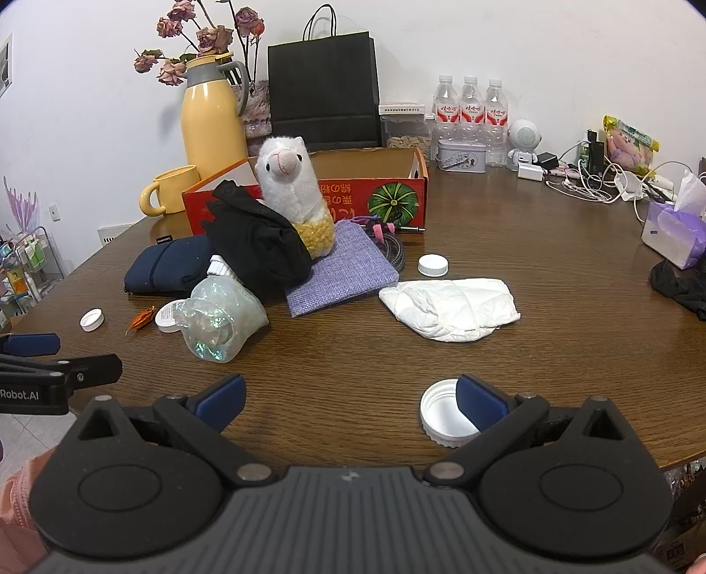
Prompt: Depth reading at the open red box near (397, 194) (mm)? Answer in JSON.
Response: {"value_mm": 364}

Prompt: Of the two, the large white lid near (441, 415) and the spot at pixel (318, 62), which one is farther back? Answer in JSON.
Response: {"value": "spot at pixel (318, 62)"}

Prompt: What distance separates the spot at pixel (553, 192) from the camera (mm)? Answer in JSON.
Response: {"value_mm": 550}

